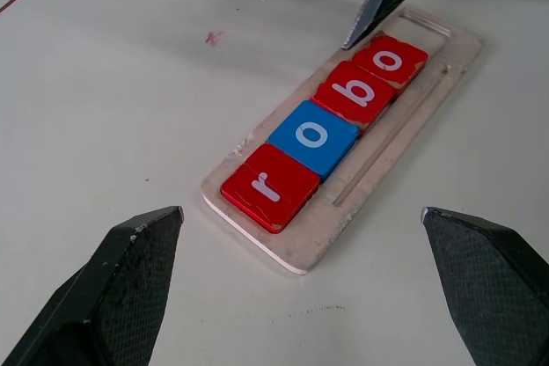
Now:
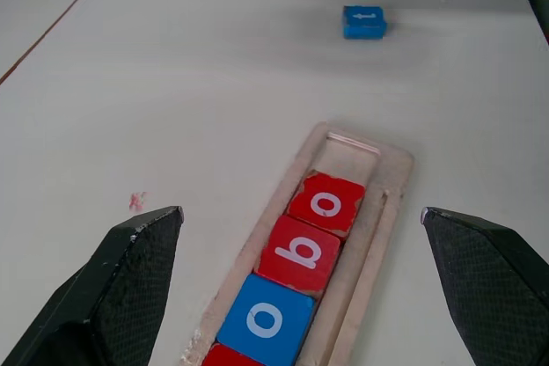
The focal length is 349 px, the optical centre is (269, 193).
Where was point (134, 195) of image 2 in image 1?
[211, 32]
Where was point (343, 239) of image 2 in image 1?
[398, 91]
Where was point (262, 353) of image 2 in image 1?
[304, 156]
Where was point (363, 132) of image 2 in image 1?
[438, 15]
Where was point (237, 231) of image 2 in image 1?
[299, 74]
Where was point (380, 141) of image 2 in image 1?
[453, 25]
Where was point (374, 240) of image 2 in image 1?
[425, 102]
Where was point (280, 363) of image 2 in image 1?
[318, 167]
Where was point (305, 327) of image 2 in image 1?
[346, 148]
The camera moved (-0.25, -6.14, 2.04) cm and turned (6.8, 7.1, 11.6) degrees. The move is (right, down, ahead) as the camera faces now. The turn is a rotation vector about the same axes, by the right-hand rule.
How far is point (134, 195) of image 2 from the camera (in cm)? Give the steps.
Same point in image 1: (211, 32)
Lens distortion: small
Corrected for the turn = (211, 32) rotated by (-6.8, -7.1, -11.6) degrees = (142, 94)
Parallax in y = 94 - 195 = -101 px
Pixels from centre = 94 - 193 = -99 px
Depth = (focal length * move down - pixels from centre * move ahead) / parallax = (349 * (-6.14) - (-99) * 2.04) / (-101) = (-2142.86 - (-201.96)) / (-101) = -1940.9 / (-101) = 19.2 cm
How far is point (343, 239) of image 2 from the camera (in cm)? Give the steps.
Same point in image 1: (398, 91)
Lens distortion: small
Corrected for the turn = (398, 91) rotated by (-6.8, -7.1, -11.6) degrees = (331, 119)
Parallax in y = 119 - 239 = -120 px
Pixels from centre = 119 - 193 = -74 px
Depth = (focal length * move down - pixels from centre * move ahead) / parallax = (349 * (-6.14) - (-74) * 2.04) / (-120) = (-2142.86 - (-150.96)) / (-120) = -1991.9 / (-120) = 16.6 cm
